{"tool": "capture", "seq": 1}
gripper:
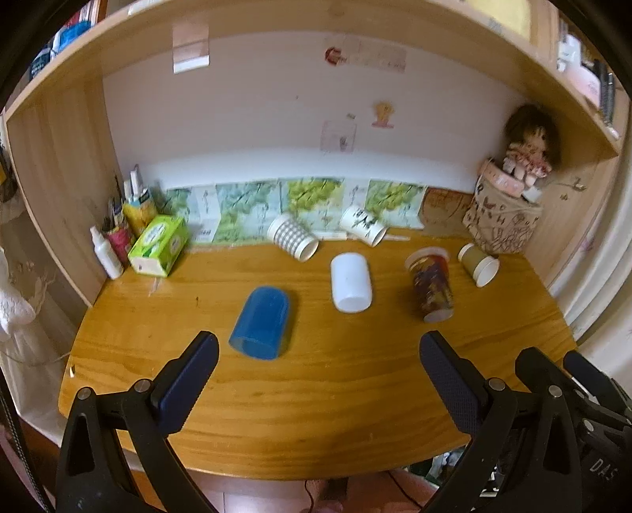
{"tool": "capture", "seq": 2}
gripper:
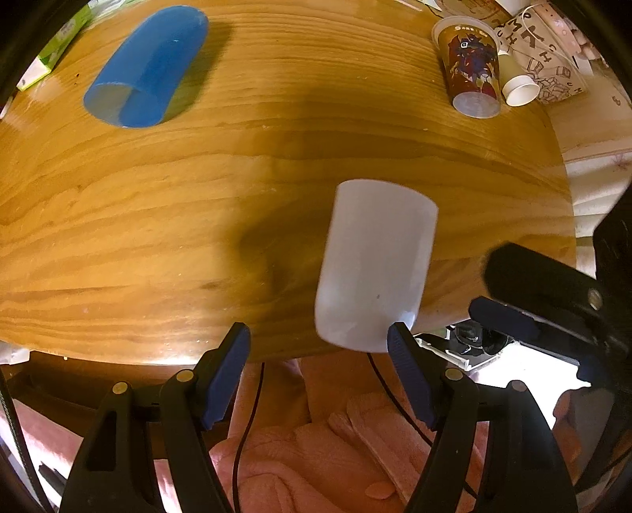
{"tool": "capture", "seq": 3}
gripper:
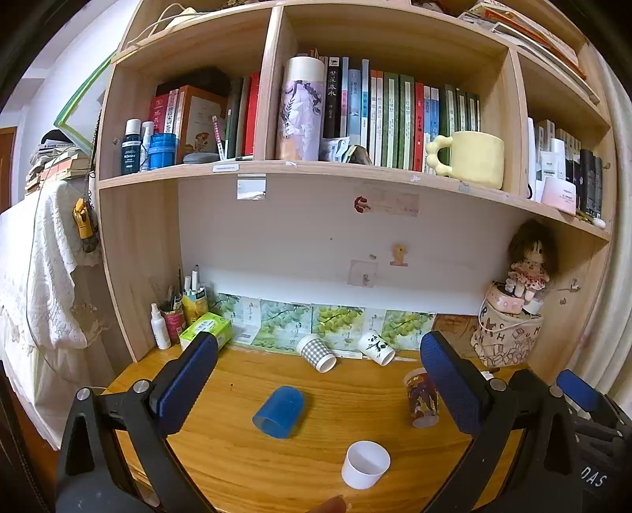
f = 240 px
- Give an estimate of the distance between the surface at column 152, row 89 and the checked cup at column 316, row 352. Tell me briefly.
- Estimated: 77.3 cm.
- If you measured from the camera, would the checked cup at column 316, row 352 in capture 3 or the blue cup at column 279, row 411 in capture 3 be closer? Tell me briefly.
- That would be the blue cup.
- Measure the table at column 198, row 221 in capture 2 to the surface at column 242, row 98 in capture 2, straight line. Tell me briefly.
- Around 9.9 cm, point to point.
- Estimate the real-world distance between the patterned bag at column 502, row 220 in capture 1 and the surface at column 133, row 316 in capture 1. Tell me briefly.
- Approximately 83.5 cm.
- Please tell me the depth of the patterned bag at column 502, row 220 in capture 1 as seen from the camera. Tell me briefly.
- 46.4 cm, roughly.
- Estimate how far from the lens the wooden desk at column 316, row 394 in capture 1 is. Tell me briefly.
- That's 29.7 cm.
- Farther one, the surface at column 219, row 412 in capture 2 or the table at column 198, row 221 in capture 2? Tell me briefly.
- It would be the table at column 198, row 221 in capture 2.
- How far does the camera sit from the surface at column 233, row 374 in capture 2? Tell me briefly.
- Maybe 8.2 cm.
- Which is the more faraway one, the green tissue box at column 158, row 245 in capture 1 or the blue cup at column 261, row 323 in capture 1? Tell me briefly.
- The green tissue box is the more distant one.
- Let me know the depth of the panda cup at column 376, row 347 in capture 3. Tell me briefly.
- Somewhere near 56.9 cm.
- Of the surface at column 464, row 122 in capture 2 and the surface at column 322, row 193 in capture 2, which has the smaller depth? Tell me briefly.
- The nearer one is the surface at column 322, row 193 in capture 2.
